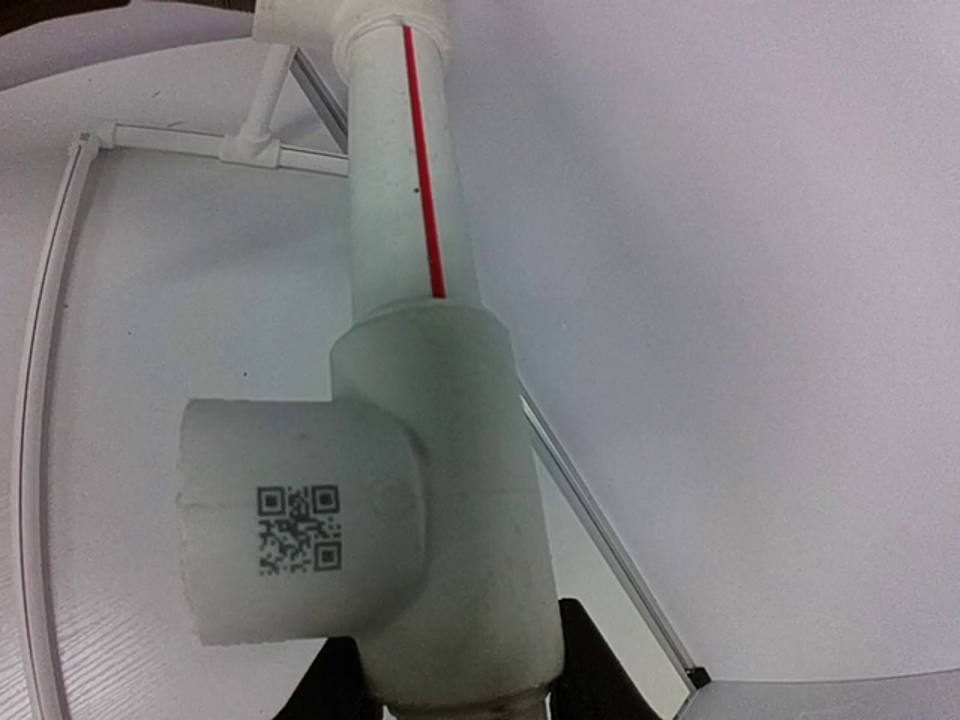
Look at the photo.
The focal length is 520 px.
I need to line up with the white pipe near (32, 390). How far sideways (cm)?
Answer:
Probably 37.6 cm left.
How much more forward travel do the fingers need to be level with the white pipe near (32, 390) (cm)?
Answer:
22.6 cm ahead.
How far should you strafe to line up with the QR code (cm)?
Answer:
2.3 cm left to line up with the QR code.
Need depth of the QR code from the camera. Give it in cm.
Answer:
5.8 cm from the camera.
Does the hand have to go higher or lower in its camera image to point at the QR code?
Answer:
In the picture, up.
